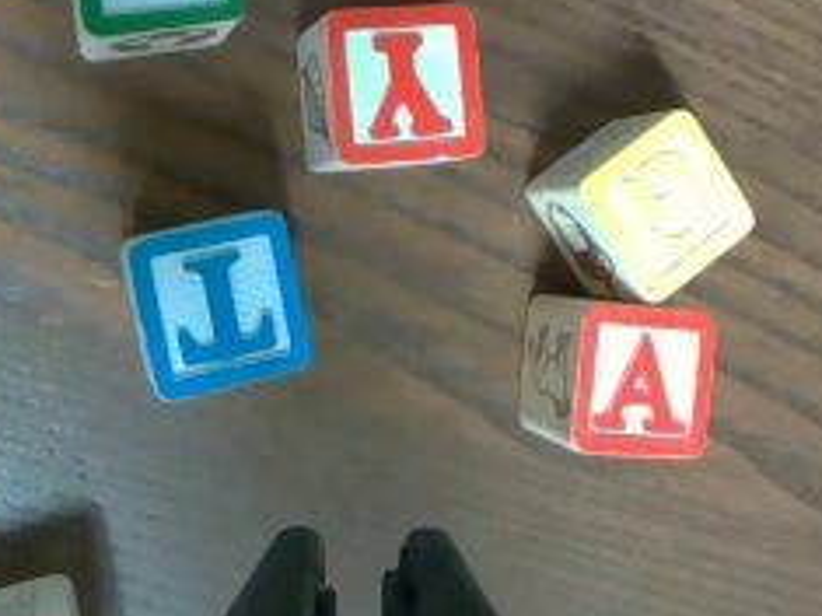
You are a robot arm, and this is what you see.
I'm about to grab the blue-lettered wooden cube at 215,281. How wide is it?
That'd be about 1.2 inches.

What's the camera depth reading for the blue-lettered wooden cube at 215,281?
The camera is 8.3 inches from the blue-lettered wooden cube at 215,281.

